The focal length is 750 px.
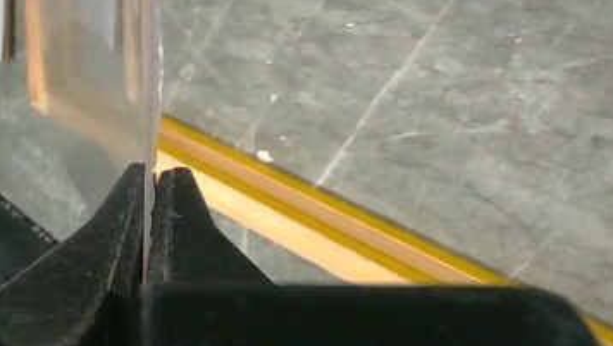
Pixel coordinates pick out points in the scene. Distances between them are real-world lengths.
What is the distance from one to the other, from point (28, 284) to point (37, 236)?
41.4 centimetres

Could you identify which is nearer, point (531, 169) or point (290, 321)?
point (290, 321)

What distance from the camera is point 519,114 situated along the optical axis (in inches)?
10.17

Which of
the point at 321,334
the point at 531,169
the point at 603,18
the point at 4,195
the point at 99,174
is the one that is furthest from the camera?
the point at 4,195

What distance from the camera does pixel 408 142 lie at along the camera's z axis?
0.286 meters

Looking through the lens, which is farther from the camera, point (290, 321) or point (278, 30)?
point (278, 30)

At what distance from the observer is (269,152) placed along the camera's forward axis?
12.94 inches

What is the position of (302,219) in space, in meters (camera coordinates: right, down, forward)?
(-0.003, 0.019, 0.319)

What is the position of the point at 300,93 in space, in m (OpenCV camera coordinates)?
(-0.003, -0.033, 0.308)

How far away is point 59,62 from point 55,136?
0.163 ft

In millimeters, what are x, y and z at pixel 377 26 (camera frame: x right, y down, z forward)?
(25, -54, 276)

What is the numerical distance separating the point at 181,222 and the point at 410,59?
0.181m

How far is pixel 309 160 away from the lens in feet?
1.039

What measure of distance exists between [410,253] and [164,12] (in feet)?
0.499

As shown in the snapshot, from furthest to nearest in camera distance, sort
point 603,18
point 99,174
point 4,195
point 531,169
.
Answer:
point 4,195
point 99,174
point 531,169
point 603,18

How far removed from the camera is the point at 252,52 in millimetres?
315

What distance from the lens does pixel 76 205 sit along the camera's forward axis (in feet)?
1.427

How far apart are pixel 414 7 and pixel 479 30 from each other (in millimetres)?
24

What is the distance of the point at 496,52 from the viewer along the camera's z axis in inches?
10.02

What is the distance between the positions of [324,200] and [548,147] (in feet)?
0.307

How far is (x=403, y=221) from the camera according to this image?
30.0cm

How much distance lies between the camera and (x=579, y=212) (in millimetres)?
259
